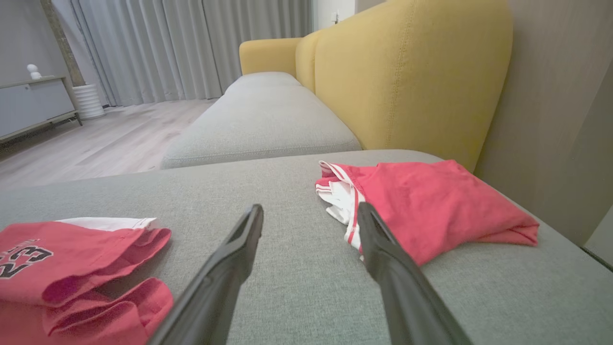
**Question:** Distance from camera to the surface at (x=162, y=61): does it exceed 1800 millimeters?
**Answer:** yes

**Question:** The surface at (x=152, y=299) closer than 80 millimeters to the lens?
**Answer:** no

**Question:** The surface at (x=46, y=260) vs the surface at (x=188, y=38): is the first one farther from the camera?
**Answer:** no

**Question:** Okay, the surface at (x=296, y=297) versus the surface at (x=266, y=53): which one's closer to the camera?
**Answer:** the surface at (x=296, y=297)

